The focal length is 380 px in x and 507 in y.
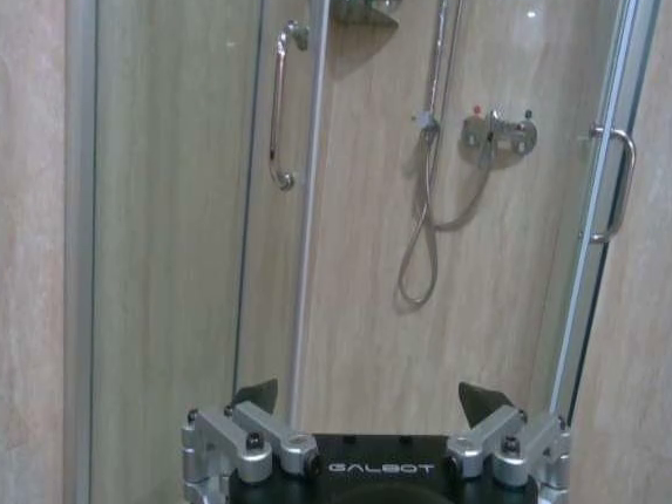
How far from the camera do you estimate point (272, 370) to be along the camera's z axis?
557 mm

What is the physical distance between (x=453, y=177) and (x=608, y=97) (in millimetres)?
524

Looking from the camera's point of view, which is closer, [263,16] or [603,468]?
[263,16]

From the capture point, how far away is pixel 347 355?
1.329 m

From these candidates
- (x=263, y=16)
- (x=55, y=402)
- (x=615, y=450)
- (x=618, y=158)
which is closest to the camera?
(x=263, y=16)

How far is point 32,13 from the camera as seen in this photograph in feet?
2.028

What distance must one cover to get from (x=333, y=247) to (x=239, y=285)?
0.808 m

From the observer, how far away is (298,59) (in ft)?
1.629

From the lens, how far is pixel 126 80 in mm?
717

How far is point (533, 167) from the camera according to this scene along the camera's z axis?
3.511ft

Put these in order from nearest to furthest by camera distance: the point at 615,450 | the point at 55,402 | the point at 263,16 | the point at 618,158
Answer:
the point at 263,16 < the point at 618,158 < the point at 55,402 < the point at 615,450

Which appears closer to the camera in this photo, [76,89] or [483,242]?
[76,89]

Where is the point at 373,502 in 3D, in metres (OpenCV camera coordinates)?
(0.011, 0.054, 0.108)

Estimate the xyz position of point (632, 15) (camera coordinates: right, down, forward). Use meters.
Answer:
(0.497, -0.297, 0.628)

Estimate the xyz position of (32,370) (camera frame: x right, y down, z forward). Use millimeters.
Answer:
(-532, 157, 682)

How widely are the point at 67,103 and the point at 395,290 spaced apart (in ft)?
3.009

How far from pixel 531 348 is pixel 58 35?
1204 millimetres

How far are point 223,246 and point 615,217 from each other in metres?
0.675

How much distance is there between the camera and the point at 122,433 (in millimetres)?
788

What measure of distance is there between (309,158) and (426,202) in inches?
29.75

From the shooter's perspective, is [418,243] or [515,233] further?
[418,243]

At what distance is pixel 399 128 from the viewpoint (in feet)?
4.057

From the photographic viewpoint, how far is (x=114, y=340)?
75.4cm
